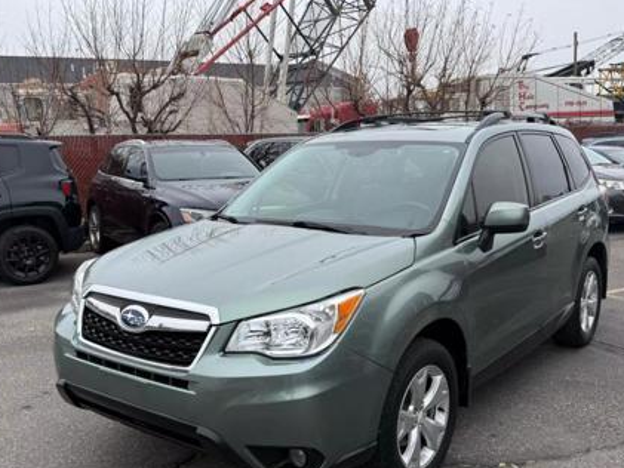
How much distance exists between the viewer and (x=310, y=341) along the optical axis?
2.60 metres

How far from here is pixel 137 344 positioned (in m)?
2.82

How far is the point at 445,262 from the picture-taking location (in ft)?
10.7

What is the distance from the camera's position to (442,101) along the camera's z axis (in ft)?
65.0

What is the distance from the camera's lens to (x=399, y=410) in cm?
290

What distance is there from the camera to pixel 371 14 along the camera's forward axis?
66.6 feet

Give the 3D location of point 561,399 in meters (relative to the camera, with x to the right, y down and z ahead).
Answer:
(1.62, 1.07, 4.29)

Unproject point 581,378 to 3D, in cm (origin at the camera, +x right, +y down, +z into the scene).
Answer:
(191, 102, 467)

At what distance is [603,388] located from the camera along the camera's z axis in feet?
14.7

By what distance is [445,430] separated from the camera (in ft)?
10.6

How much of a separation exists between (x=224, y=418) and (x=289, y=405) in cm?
26

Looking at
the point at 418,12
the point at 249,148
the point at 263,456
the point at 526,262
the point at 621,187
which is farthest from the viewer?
the point at 418,12

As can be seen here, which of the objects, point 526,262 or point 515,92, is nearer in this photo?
point 526,262

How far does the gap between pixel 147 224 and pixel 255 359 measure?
5980 millimetres

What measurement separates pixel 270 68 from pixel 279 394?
19.4 metres

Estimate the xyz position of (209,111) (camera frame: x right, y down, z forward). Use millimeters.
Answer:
(-2911, -3476, 18964)

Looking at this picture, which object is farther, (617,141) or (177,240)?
(617,141)

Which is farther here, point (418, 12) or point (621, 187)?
point (418, 12)

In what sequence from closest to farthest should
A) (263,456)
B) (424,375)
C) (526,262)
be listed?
(263,456) < (424,375) < (526,262)

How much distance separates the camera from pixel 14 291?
7636mm

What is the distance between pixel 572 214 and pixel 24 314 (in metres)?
5.10

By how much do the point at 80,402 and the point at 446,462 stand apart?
1.86m

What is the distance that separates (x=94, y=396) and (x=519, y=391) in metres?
2.78
